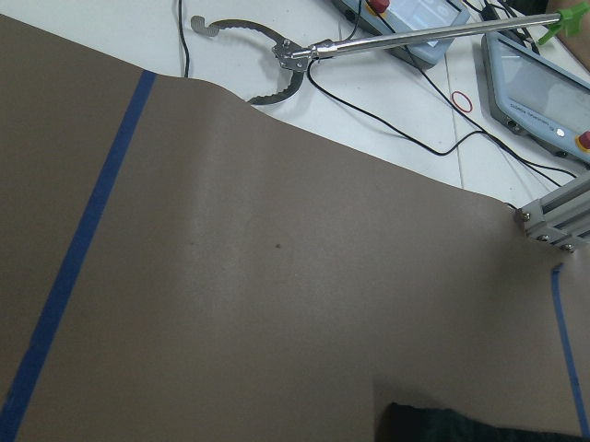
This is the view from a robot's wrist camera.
What's the depth to the point at (406, 203)? 37.4cm, roughly.
I'd like the distance from the camera to the point at (572, 92). Looks like 80.3cm.
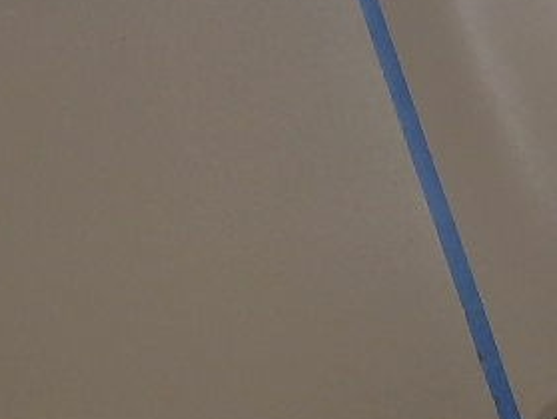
What's the depth to the point at (84, 224)? 42.4cm, roughly.
I'd like the distance from the camera to the point at (406, 118). Looks like 46.4cm.
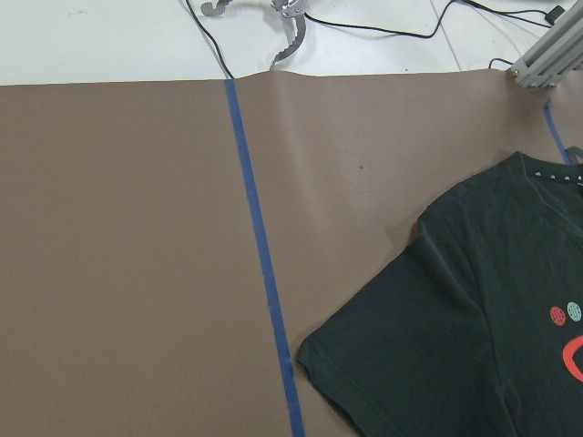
What's the depth to the point at (406, 299)? 39.6cm, roughly.
I'd like the distance from the camera to the point at (373, 205). Looks like 42.8cm.
